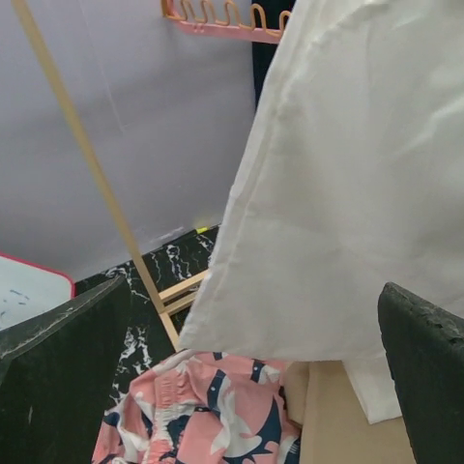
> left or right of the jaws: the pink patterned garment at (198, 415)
Pretty sure it's left.
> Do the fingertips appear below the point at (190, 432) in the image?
No.
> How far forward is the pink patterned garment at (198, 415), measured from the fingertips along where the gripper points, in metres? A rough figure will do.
Roughly 0.06 metres ahead of the tips.
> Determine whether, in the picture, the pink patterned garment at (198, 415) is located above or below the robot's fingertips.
The pink patterned garment at (198, 415) appears below the robot's fingertips in the picture.
